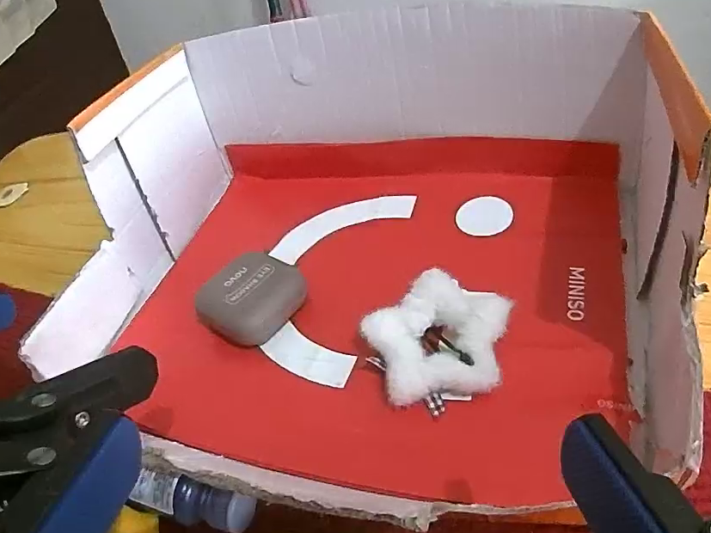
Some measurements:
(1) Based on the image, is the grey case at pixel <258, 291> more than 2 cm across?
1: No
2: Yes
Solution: 2
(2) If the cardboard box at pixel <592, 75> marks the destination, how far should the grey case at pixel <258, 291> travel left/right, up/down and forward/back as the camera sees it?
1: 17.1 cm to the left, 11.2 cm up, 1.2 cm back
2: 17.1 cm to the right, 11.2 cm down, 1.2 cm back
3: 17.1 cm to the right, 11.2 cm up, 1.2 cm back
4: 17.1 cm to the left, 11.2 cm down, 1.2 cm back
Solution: 3
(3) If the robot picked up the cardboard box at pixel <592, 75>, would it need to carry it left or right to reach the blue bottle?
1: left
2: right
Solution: 1
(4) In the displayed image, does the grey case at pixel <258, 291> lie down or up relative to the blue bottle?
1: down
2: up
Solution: 2
